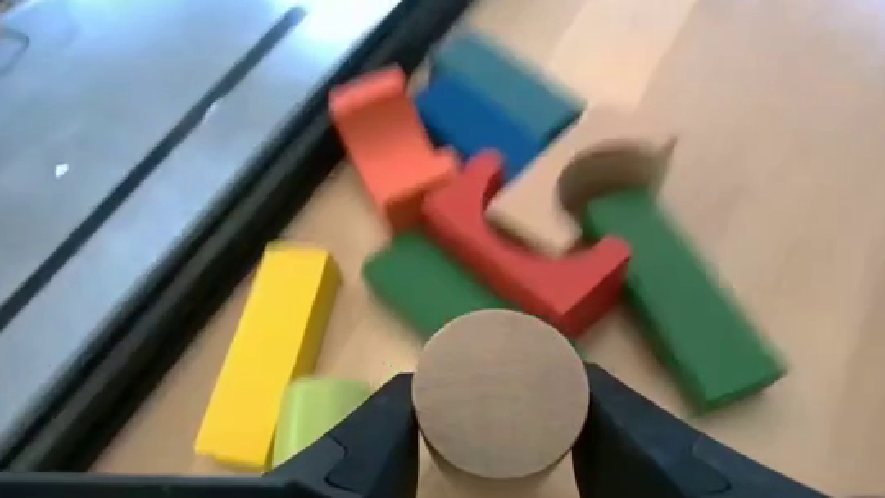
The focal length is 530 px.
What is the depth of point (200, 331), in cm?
19.9
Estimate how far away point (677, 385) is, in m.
0.159
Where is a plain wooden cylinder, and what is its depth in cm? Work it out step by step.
Pixel: (500, 398)
Endpoints: (412, 394), (589, 394)
Size in pixels = 589 - 412 = 177 px
True size ≈ 2.8 cm
Distance = focal length × true size / size in pixels = 530 × 2.8 / 177 = 8.4 cm
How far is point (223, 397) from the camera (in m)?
0.166
